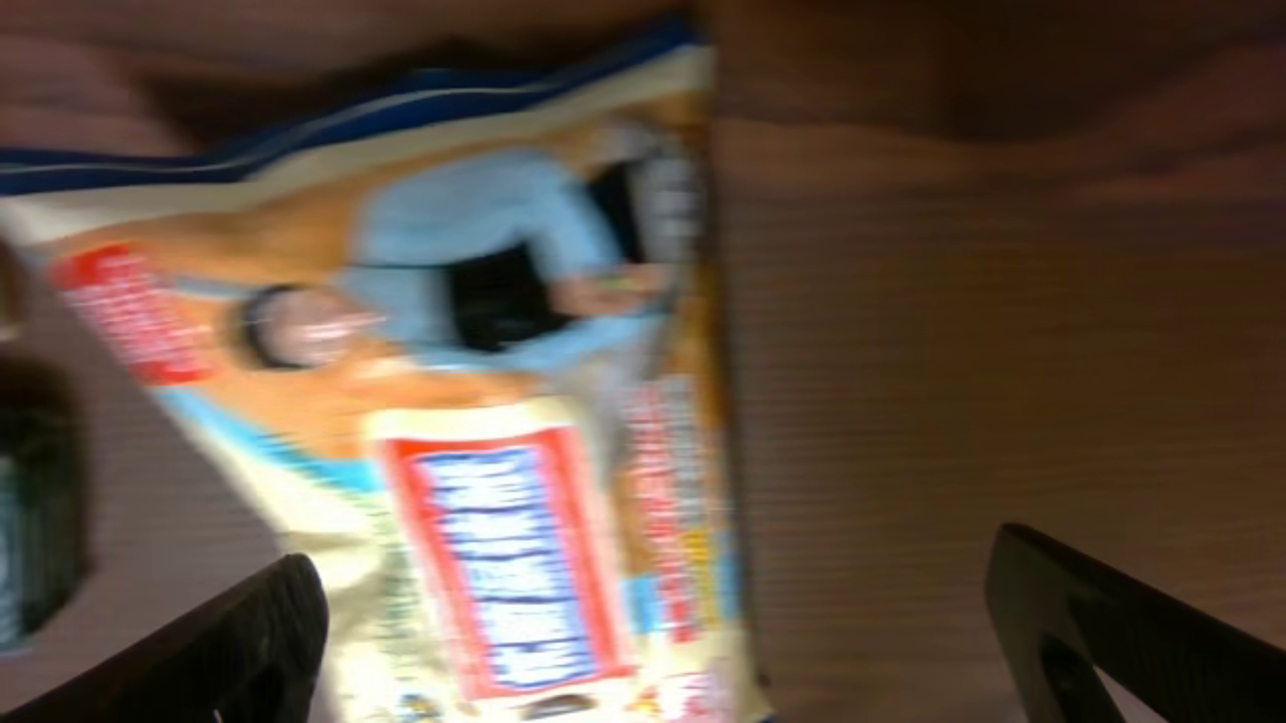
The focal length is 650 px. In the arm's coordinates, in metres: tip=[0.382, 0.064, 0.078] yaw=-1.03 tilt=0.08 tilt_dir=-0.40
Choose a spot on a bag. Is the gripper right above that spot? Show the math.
Bag: at (463, 382)
Spot straight below the gripper: (622, 434)
Gap right in the image ≈ -0.032 m
Gap up in the image ≈ 0.015 m
Image right, in the arm's axes = (cos(yaw), sin(yaw)) = (cos(-1.03), sin(-1.03)) = (0.515, -0.857)
Image up, in the arm's axes = (-sin(yaw), cos(yaw)) = (0.857, 0.515)
Move = gap right * image right + gap up * image up = -0.032 * (0.515, -0.857) + 0.015 * (0.857, 0.515) = (-0.004, 0.035) m
New position = tip + move = (0.382, 0.064) + (-0.004, 0.035) = (0.378, 0.099) m
Distance to move = sqrt((-0.004)^2 + 0.035^2) = 0.035 m
Lined up (within 0.02 m)? 0.035 >= 0.02, so no
